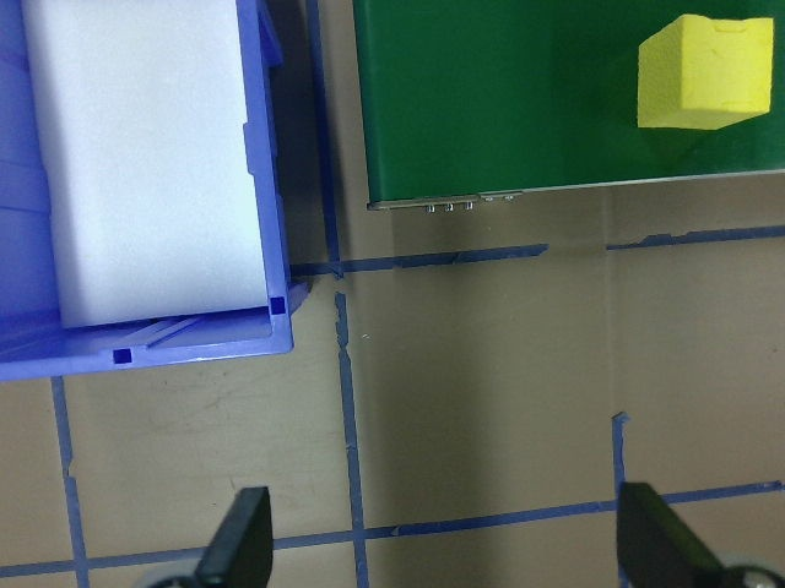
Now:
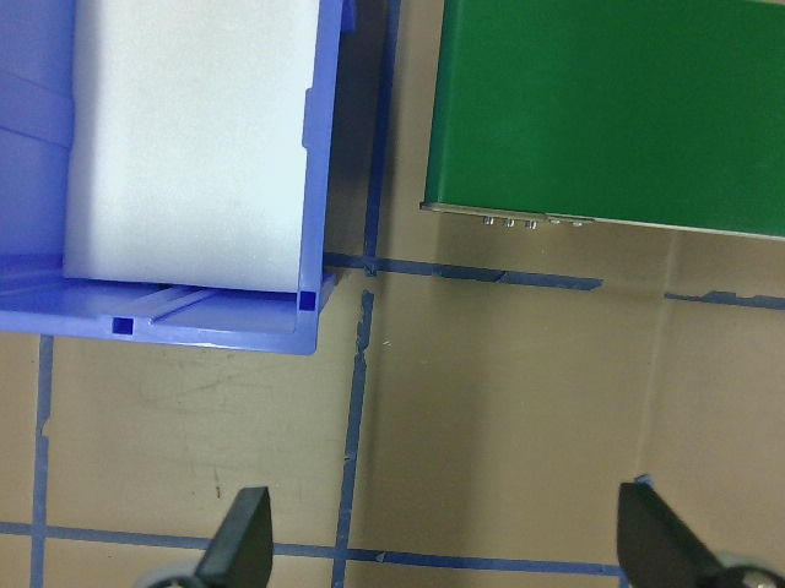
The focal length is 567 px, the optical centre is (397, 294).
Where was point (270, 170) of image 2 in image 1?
[230, 200]
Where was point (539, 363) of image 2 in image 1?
[505, 329]
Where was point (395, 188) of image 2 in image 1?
[346, 195]
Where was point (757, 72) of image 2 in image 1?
[638, 37]
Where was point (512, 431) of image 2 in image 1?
[493, 395]
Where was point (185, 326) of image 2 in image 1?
[177, 346]
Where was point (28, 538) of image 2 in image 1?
[73, 573]
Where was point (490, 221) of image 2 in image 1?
[431, 209]
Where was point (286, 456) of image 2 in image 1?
[293, 455]
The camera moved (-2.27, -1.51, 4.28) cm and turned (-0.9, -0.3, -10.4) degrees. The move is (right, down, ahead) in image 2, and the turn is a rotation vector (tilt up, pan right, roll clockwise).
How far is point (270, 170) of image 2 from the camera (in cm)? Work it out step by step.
Match in image 1: (230, 200)
Lens distortion: small
Without the rotation = (230, 200) rotated by (0.9, 0.3, 10.4) degrees = (253, 163)
Shift in x = 253 - 270 = -17 px
Pixels from centre = 253 - 397 = -144 px
Depth = (focal length × move right - pixels from centre × move ahead) / shift = (567 × (-2.27) - (-144) × 4.28) / (-17) = (-1287.09 - (-616.32)) / (-17) = -670.77 / (-17) = 39.5 cm
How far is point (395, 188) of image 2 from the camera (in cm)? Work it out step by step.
Match in image 1: (346, 195)
Lens distortion: small
Without the rotation = (346, 195) rotated by (0.9, 0.3, 10.4) degrees = (368, 179)
Shift in x = 368 - 395 = -27 px
Pixels from centre = 368 - 397 = -29 px
Depth = (focal length × move right - pixels from centre × move ahead) / shift = (567 × (-2.27) - (-29) × 4.28) / (-27) = (-1287.09 - (-124.12)) / (-27) = -1162.97 / (-27) = 43.1 cm
